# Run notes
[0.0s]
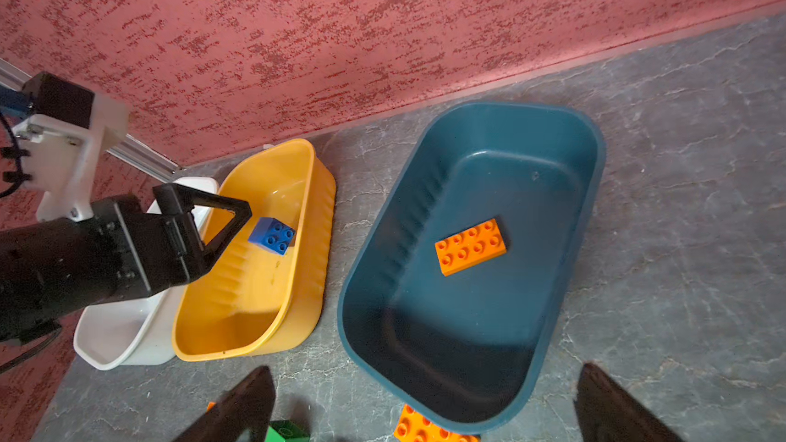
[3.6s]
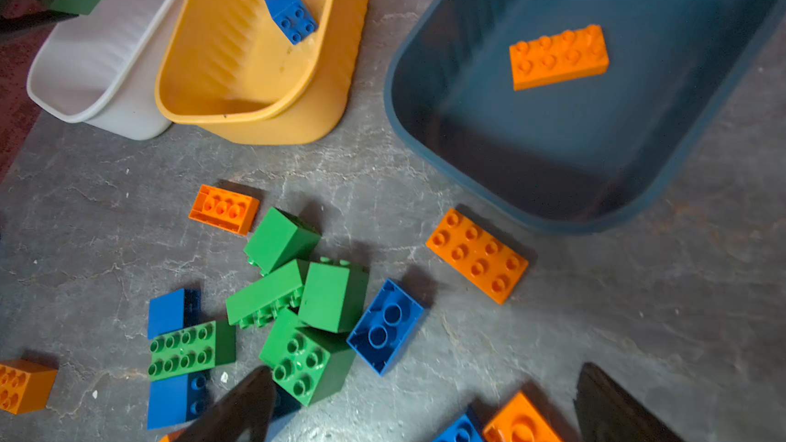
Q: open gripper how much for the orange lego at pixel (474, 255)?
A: 3.2 cm
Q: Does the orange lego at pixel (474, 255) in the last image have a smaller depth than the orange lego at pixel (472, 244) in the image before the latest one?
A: Yes
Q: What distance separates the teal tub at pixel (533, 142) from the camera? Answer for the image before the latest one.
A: 30.0 cm
